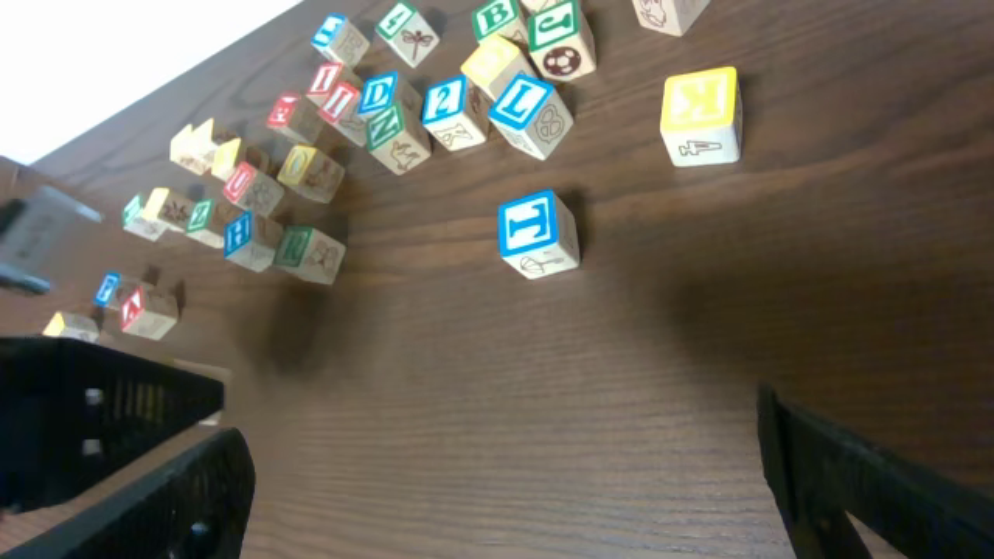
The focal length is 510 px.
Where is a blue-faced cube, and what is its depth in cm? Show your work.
Location: (539, 246)
Opposite edges: (526, 197), (547, 273)
Size in pixels = √((547 − 526)² + (273 − 197)²) = 79 px
Physical size ≈ 3.9 cm
Distance = focal length × physical size / size in pixels = 510 × 3.9 / 79 = 25.2 cm
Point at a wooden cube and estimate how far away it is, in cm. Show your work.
Location: (702, 98)
Opposite edges: (701, 72), (701, 165)
Size in pixels = 165 − 72 = 93 px
Physical size ≈ 4.1 cm
Distance = focal length × physical size / size in pixels = 510 × 4.1 / 93 = 22.5 cm
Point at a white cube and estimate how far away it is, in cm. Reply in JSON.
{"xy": [339, 41], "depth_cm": 40.7}
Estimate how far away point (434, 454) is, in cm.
25.7
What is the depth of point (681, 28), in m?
0.268
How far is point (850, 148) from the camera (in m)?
0.210
